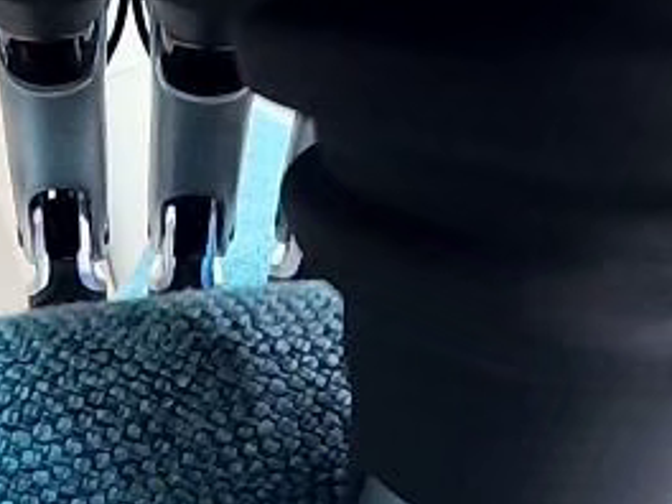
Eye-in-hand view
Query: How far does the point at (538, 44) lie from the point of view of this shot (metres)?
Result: 0.053 metres
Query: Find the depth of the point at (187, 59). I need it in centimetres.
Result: 14.3 centimetres
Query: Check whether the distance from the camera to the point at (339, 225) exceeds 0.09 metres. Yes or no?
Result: No
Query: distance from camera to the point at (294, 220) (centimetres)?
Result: 7.0 centimetres
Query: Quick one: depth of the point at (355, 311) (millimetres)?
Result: 70 millimetres
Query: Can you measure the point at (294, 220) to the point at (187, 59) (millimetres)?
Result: 83 millimetres
